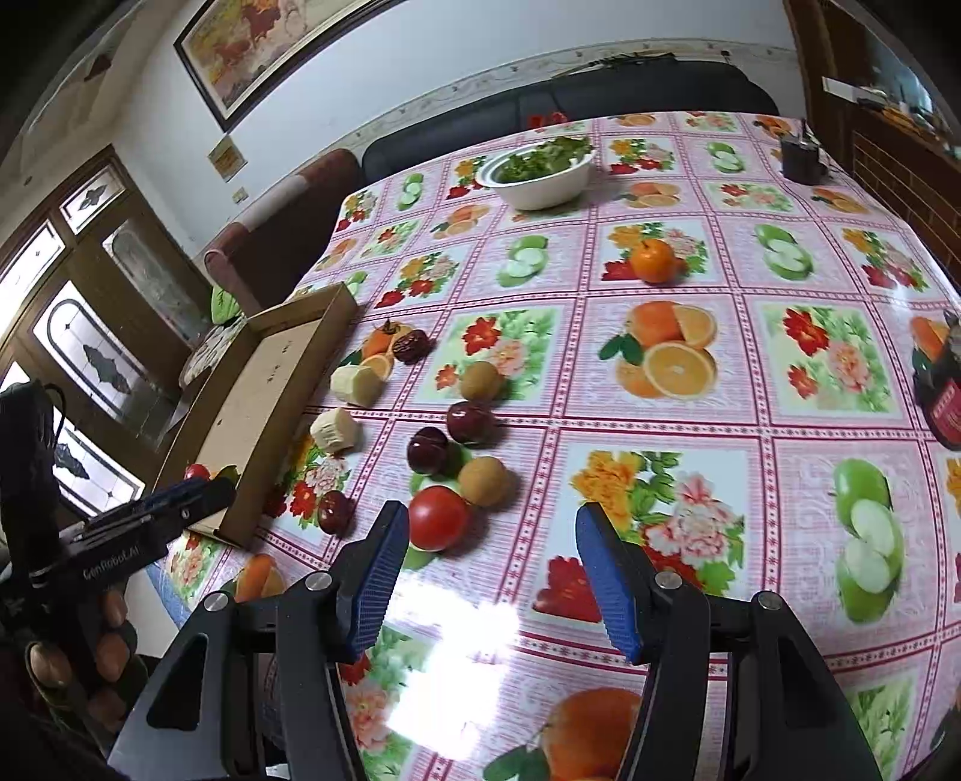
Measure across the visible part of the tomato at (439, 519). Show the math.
Physical size ≈ 3.4 cm
Opposite edges: (439, 485), (439, 550)
Size in pixels = 550 − 485 = 65 px
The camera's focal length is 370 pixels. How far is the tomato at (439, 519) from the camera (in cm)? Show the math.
Distance from the camera = focal length × physical size ÷ size in pixels = 370 × 3.4 ÷ 65 = 19.4 cm
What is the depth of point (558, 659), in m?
0.136
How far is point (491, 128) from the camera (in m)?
1.181
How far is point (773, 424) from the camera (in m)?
0.160
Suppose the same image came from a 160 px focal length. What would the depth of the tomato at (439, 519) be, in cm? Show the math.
Distance from the camera = focal length × physical size ÷ size in pixels = 160 × 3.4 ÷ 65 = 8.4 cm
